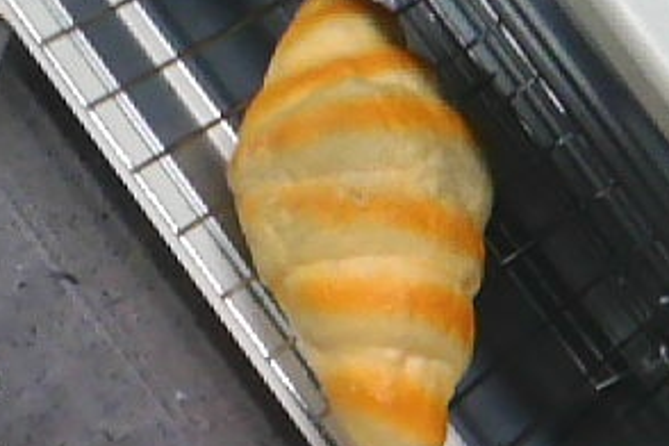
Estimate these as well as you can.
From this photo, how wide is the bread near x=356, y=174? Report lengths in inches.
Roughly 2.8 inches
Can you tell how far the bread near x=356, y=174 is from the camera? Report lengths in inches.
Roughly 11.9 inches
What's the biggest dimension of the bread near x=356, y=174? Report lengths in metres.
Roughly 0.117 metres
